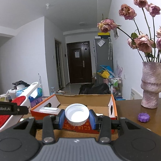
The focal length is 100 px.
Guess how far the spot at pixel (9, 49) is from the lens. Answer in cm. approximately 274.3 cm
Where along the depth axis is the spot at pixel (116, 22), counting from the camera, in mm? approximately 1786 mm
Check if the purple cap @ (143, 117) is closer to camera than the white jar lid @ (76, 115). no
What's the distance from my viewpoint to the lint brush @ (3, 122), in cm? approximately 11.1 cm
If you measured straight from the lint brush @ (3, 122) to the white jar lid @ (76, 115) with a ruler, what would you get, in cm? approximately 12.9 cm
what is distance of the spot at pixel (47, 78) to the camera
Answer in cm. approximately 274.7 cm
